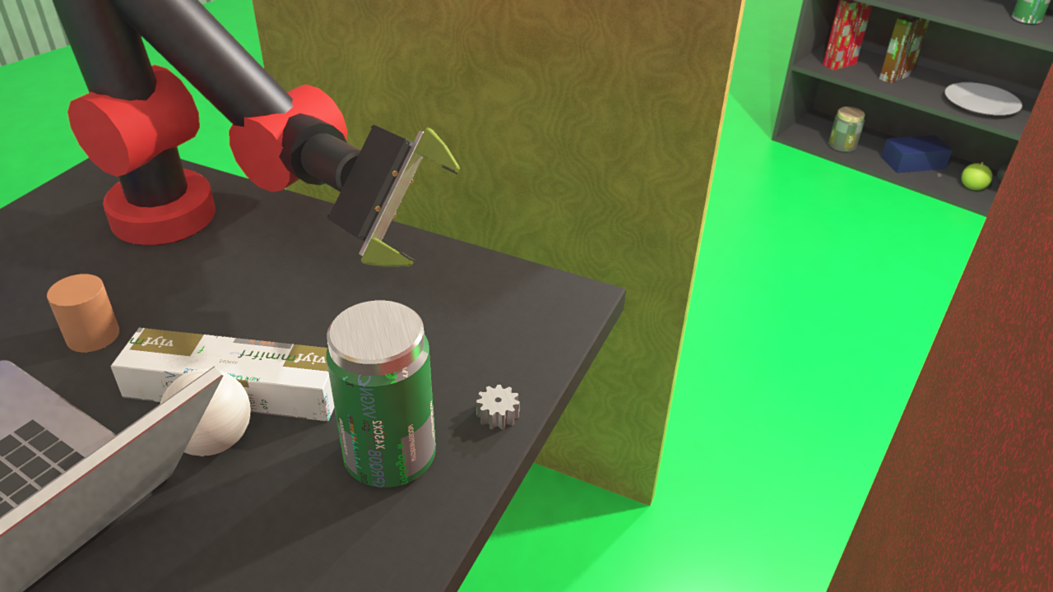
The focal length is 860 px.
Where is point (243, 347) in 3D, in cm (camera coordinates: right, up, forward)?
(-23.6, -4.3, 72.0)

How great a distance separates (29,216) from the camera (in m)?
0.928

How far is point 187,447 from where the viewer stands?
645 millimetres

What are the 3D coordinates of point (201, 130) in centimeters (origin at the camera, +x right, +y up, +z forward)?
(-93.8, 47.9, 248.9)

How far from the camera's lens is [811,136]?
251.3cm

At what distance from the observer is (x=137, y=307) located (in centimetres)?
81.4

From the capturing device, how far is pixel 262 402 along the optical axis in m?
0.703

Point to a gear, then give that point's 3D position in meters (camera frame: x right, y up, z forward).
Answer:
[498, 407], at (-0.023, -0.091, 0.701)

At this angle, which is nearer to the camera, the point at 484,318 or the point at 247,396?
the point at 247,396

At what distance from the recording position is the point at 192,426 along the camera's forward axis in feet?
1.825

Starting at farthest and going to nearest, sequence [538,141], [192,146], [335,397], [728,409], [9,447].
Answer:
[192,146], [728,409], [538,141], [9,447], [335,397]

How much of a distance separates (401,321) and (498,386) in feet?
0.475

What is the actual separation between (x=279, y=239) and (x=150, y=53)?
2355 millimetres

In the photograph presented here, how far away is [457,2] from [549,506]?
2.768 ft

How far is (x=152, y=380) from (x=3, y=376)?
0.135 meters

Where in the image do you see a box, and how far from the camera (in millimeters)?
(248,362), 706 millimeters

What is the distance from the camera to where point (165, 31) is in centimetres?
78.7

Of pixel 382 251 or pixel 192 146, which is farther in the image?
pixel 192 146

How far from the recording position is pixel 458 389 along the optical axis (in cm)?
74.0
